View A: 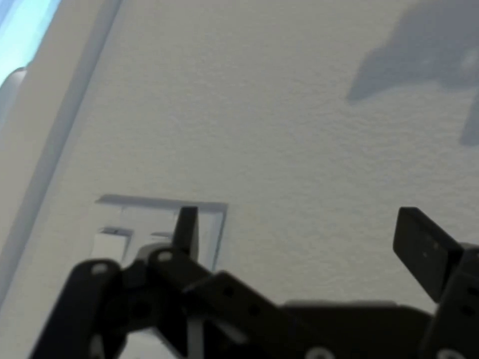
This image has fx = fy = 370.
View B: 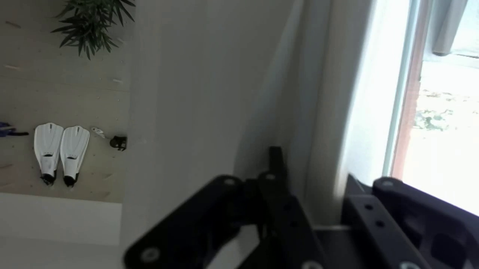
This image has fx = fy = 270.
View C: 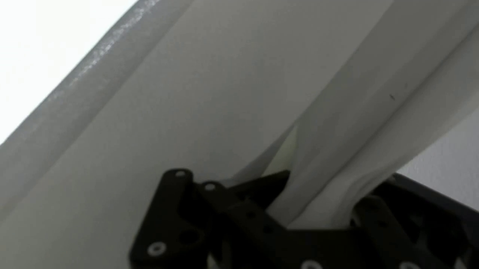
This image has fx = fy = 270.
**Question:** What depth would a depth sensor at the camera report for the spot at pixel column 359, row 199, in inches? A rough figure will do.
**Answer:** around 4 inches

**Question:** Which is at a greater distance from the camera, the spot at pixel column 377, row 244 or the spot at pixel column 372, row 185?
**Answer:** the spot at pixel column 372, row 185

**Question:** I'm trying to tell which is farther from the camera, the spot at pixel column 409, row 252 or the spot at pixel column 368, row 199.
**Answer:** the spot at pixel column 368, row 199

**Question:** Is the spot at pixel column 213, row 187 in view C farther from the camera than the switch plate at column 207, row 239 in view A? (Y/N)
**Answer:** N

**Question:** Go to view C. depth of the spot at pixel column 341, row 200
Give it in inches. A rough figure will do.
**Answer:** around 4 inches

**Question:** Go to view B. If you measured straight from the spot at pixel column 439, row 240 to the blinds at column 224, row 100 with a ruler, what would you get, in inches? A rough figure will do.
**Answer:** around 5 inches

